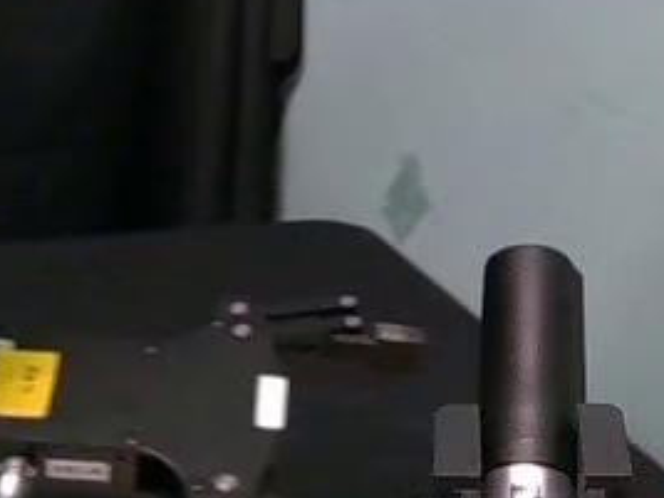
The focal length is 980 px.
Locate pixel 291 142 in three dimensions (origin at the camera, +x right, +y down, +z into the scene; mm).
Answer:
(-38, -105, 965)

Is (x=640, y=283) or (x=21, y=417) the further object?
(x=640, y=283)

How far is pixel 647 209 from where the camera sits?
542 mm

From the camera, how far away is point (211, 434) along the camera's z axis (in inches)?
12.51

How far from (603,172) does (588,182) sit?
0.015 m

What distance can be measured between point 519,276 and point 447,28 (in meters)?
0.558

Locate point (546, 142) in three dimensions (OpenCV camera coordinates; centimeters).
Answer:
(13.8, -6.8, 61.6)

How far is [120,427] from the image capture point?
31.5 cm

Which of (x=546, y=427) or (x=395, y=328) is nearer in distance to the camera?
(x=546, y=427)

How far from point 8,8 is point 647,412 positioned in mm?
607

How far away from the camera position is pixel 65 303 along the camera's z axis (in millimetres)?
680

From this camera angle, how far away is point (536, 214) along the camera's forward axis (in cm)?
63.5

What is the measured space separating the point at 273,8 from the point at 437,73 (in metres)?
0.231

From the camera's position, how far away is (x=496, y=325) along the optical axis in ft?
0.556

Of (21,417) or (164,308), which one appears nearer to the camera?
(21,417)

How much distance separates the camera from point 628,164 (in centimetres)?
55.3

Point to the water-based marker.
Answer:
(531, 350)

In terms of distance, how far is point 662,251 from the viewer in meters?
0.535
